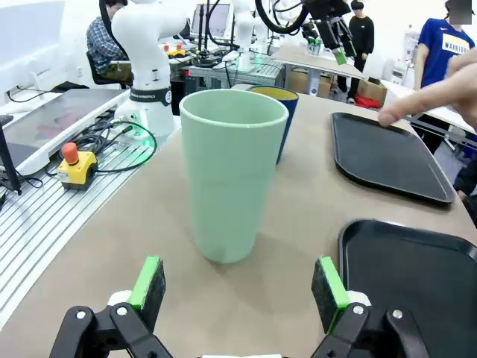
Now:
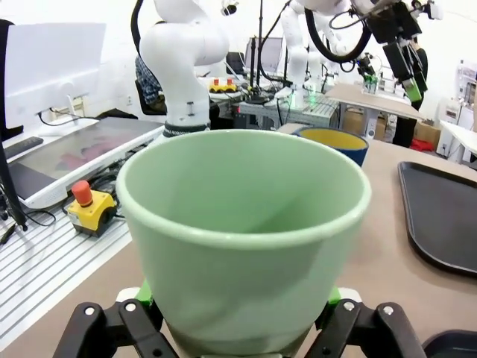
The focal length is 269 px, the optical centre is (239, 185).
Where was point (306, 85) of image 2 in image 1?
[252, 48]
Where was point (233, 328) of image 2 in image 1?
[232, 162]
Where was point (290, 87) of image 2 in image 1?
[237, 50]
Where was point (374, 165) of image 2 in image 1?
[311, 115]
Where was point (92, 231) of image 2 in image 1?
[80, 186]
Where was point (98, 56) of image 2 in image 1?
[58, 32]
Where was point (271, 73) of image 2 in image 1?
[218, 37]
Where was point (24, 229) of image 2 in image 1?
[19, 193]
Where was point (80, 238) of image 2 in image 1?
[69, 193]
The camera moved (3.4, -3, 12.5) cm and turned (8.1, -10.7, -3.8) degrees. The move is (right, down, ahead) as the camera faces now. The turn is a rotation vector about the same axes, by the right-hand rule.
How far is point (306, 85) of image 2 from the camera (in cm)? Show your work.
Same point in image 1: (252, 48)
Lens distortion: too large to triangulate
Estimated depth ≈ 224.6 cm
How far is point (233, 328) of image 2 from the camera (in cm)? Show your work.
Same point in image 1: (232, 162)
Lens distortion: too large to triangulate
Estimated depth ≈ 7.3 cm
